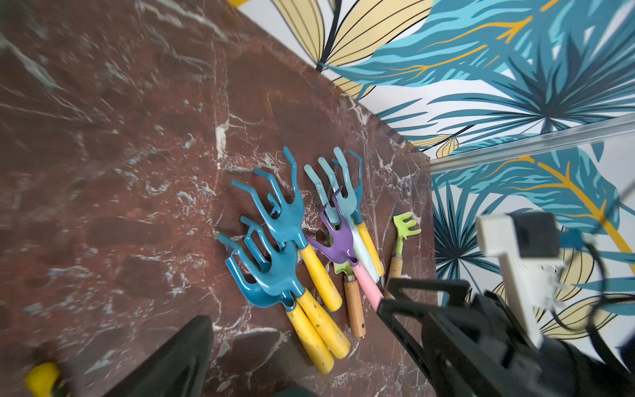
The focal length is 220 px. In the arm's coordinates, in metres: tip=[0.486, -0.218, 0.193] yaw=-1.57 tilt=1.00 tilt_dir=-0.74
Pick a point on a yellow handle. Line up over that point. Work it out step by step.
Yellow handle: at (327, 328)
Going straight down, the gripper lands at: (189, 282)
Offset right in the image ≈ 0.157 m
Offset up in the image ≈ -0.065 m
Image right, in the arm's axes = (cos(yaw), sin(yaw)) = (cos(-1.57), sin(-1.57)) = (0.001, -1.000)
Image up, in the arm's axes = (-sin(yaw), cos(yaw)) = (1.000, 0.001)
Move = offset right · image right + offset up · image up = 0.157 · (0.001, -1.000) + (-0.065) · (1.000, 0.001) = (-0.065, -0.157) m
New position = tip + move = (0.486, -0.218) + (-0.065, -0.157) = (0.421, -0.375) m
Distance to move = √((-0.065)² + (-0.157)²) = 0.170 m
Lined up before the move (within 0.02 m)? 0.170 ≥ 0.02, so no
